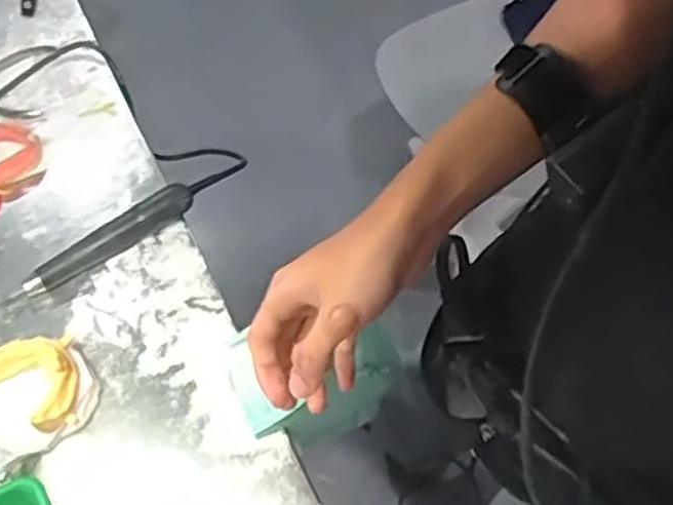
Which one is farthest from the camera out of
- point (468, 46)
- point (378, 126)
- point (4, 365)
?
point (378, 126)

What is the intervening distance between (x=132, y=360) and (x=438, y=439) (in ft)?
1.79

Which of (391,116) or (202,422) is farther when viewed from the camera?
(391,116)

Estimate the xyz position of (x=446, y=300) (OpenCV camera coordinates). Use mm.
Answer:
(86, 37, 603)

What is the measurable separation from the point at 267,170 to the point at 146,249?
3.500ft

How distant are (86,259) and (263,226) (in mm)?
1002

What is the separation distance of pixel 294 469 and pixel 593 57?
1.103 ft

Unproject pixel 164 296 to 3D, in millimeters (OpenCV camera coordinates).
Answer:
(-135, 34, 615)

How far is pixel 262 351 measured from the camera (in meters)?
0.47

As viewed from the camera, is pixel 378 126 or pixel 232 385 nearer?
pixel 232 385

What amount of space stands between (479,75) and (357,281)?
824mm

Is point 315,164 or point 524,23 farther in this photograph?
point 315,164

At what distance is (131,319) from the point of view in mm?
606

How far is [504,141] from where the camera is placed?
425 millimetres

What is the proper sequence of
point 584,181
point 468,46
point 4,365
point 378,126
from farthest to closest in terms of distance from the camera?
1. point 378,126
2. point 468,46
3. point 4,365
4. point 584,181

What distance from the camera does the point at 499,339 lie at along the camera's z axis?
53.3 cm

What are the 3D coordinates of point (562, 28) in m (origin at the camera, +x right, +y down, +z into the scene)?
(0.126, -0.125, 0.431)

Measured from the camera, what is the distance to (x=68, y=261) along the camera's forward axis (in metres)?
0.61

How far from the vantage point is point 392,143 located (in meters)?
1.65

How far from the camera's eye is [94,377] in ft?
1.88

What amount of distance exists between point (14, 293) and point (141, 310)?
0.319ft

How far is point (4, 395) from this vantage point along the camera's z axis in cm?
55.1

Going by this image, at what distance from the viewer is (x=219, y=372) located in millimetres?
582
